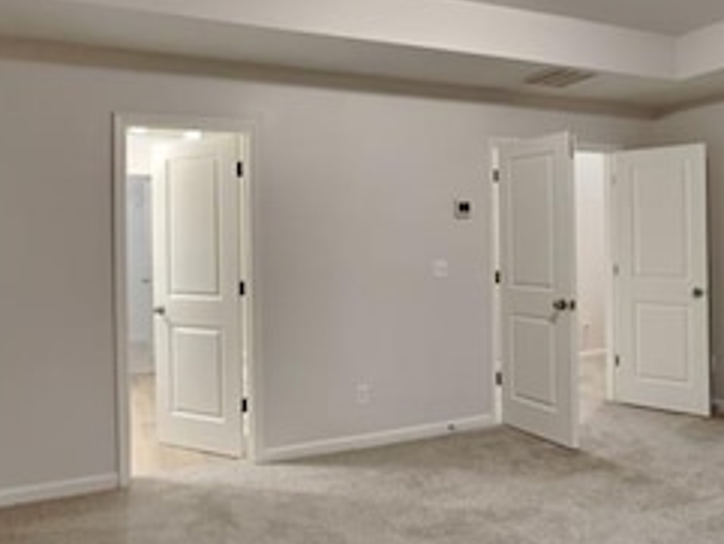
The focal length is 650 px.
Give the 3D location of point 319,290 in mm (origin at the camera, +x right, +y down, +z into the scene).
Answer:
(-293, 113, 4109)

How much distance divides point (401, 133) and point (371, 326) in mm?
1302

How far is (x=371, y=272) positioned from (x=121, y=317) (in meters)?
1.61

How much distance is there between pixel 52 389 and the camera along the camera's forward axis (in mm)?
3326

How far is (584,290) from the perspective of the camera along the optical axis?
7732 millimetres

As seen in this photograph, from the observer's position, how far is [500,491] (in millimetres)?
3563

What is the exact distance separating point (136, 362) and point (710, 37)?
234 inches

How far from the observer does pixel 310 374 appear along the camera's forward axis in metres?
4.08

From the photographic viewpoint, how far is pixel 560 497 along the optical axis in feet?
11.5

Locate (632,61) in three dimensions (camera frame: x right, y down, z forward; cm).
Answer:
(174, -138, 443)

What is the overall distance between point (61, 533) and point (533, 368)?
3119mm

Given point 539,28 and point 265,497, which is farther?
point 539,28

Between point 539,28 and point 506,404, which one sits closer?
point 539,28

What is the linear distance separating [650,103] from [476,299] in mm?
2292

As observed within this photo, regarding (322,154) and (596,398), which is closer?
(322,154)

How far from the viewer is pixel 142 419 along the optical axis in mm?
4938

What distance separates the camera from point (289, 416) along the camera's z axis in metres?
4.01

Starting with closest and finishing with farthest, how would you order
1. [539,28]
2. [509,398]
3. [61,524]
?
[61,524] → [539,28] → [509,398]

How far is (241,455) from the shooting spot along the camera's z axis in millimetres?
3992

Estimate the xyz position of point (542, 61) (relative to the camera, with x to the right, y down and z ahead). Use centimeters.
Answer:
(106, -128, 404)

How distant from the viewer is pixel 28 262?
10.7 feet

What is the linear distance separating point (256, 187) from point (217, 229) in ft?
1.21

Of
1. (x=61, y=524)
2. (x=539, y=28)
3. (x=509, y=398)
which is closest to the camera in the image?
(x=61, y=524)
